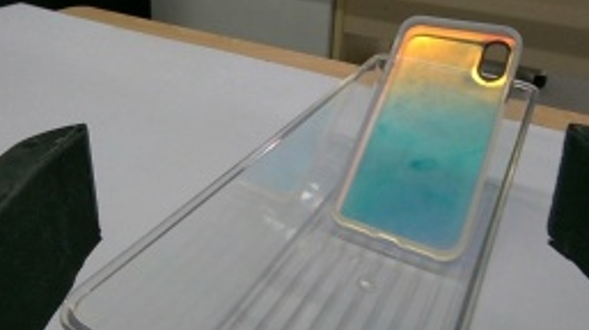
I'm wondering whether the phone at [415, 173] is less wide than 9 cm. yes
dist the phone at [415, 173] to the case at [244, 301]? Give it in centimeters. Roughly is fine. 12
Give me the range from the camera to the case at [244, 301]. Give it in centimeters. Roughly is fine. 23
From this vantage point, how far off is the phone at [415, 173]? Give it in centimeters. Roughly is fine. 28
